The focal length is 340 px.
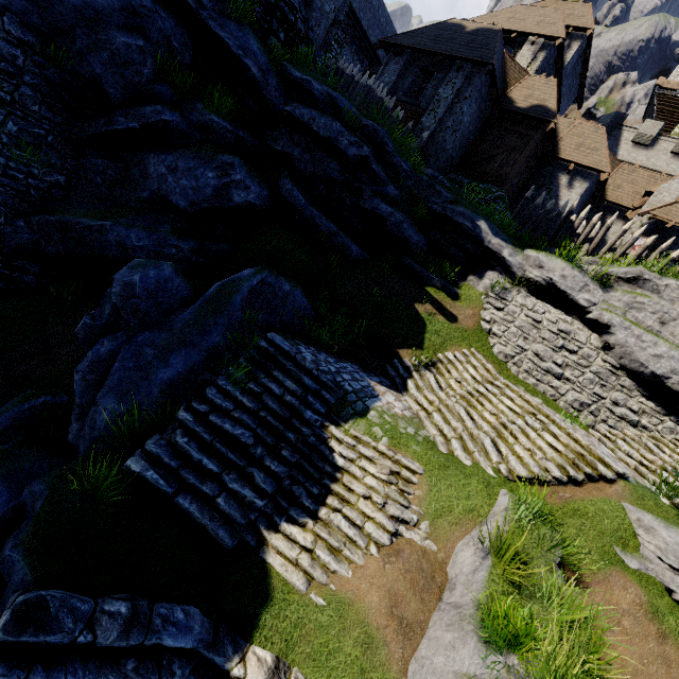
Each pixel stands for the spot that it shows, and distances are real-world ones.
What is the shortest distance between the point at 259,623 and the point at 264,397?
3.64 meters

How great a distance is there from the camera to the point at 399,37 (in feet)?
61.3

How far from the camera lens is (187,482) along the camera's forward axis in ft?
18.6

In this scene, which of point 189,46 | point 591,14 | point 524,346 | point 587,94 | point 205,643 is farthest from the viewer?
point 587,94

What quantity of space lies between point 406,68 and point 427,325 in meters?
15.5

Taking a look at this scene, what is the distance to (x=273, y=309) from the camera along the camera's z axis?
8969mm

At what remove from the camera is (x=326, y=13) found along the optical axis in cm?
1251

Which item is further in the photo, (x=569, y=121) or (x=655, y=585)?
(x=569, y=121)

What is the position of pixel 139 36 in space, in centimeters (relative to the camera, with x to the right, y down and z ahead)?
(-509, -772, 865)

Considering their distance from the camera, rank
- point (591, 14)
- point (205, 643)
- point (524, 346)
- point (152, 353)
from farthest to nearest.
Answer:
point (591, 14) → point (524, 346) → point (152, 353) → point (205, 643)

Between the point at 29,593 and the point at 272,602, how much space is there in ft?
9.37

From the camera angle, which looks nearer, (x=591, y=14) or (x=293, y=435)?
(x=293, y=435)

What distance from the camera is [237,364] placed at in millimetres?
7711

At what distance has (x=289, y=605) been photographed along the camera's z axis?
16.1 ft

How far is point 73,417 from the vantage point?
22.5ft

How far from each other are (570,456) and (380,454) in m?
4.20

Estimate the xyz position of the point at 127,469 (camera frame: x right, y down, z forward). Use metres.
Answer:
(-3.36, 2.06, 5.39)

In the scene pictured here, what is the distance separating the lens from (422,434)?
8000mm

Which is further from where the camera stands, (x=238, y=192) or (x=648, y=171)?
(x=648, y=171)

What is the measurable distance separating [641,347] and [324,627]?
38.3 ft

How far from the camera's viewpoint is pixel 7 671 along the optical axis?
128 inches

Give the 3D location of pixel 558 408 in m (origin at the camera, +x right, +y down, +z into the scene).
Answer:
(7.30, 2.32, 11.31)

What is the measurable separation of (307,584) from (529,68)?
28421mm
